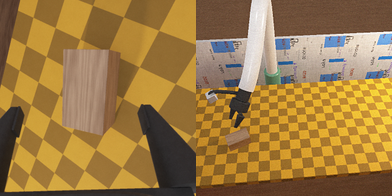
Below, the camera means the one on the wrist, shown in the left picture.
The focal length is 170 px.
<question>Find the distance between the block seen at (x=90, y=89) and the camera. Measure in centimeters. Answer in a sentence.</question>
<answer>From the viewpoint of this photo, the block seen at (x=90, y=89) is 18.1cm away.</answer>
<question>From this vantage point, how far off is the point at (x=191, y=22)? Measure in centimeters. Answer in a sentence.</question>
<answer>In camera coordinates, the point at (x=191, y=22) has a depth of 17.9cm.</answer>
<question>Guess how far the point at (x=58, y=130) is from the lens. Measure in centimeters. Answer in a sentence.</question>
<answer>The z-distance from the camera to the point at (x=58, y=130) is 26.6cm.</answer>
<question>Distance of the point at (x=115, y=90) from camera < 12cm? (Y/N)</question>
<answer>N</answer>
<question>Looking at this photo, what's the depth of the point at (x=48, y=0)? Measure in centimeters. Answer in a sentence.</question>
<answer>Relative to the camera, the point at (x=48, y=0) sits at a depth of 23.2cm.</answer>
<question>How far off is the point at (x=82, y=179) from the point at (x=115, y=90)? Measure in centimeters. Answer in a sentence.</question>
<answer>Taking depth into account, the point at (x=115, y=90) and the point at (x=82, y=179) are 15.4cm apart.</answer>
